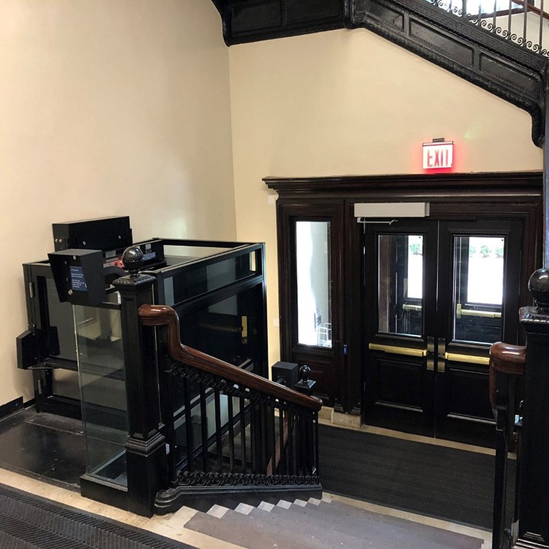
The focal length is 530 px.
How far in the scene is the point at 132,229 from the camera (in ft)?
14.4

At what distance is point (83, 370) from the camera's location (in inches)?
96.9

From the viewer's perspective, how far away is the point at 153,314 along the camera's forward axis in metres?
2.19

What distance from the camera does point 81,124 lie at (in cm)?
386

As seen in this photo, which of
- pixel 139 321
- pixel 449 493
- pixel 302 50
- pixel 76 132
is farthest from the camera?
pixel 302 50

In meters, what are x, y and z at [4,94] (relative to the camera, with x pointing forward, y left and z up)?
(3.29, 1.68, 1.12)

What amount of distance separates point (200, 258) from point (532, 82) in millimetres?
3156

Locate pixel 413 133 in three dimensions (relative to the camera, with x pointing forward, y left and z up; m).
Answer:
(5.00, -1.31, 1.33)

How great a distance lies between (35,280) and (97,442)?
1358 millimetres

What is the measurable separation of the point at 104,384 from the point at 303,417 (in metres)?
1.73

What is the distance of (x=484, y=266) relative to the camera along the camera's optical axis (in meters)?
5.03

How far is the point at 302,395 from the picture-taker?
357cm

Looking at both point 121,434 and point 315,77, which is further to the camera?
point 315,77

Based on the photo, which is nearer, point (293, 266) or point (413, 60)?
point (413, 60)

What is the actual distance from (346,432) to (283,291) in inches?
64.7

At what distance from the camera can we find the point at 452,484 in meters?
4.66

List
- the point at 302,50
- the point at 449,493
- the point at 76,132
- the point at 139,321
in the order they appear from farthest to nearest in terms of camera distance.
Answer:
the point at 302,50
the point at 449,493
the point at 76,132
the point at 139,321

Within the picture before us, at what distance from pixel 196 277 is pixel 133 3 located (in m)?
2.55

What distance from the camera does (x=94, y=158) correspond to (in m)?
3.98

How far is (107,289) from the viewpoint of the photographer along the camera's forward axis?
2529 millimetres

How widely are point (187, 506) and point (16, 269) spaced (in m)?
1.94

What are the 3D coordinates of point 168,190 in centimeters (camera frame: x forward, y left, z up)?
(484, 97, 77)

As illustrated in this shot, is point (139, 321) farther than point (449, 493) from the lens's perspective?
No
